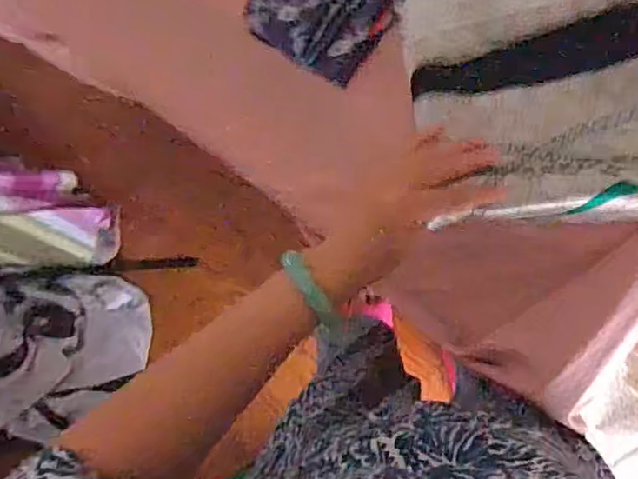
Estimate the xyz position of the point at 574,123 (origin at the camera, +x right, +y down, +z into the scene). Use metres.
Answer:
(0.215, -0.099, 0.471)

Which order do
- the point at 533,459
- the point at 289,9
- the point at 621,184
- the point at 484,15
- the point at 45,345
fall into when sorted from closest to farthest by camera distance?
the point at 533,459, the point at 45,345, the point at 621,184, the point at 484,15, the point at 289,9

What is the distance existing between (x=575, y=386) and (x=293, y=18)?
437 millimetres

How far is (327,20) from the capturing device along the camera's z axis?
1.916 ft

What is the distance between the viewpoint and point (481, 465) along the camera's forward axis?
35.5 centimetres

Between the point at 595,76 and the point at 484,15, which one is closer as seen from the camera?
the point at 595,76

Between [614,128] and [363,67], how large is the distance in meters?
0.244

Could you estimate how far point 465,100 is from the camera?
51.3 cm

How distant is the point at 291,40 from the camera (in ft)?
1.957

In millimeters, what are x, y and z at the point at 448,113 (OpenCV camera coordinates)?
(114, -112, 509)

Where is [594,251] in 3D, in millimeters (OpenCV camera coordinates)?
(240, 10, 487)

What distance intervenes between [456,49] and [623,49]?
0.149m

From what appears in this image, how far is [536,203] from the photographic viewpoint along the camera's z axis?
1.484 ft

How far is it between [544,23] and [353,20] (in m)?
0.184

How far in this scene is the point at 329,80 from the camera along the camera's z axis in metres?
0.586

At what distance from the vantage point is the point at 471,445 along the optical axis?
1.236 ft

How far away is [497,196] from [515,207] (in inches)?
0.66

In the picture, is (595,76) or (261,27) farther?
(261,27)

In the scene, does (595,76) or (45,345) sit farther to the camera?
(595,76)

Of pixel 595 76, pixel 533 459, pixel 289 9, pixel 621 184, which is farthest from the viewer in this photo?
pixel 289 9

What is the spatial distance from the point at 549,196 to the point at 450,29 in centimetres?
19.2

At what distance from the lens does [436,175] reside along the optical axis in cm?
46.9

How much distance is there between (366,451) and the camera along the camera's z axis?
390mm
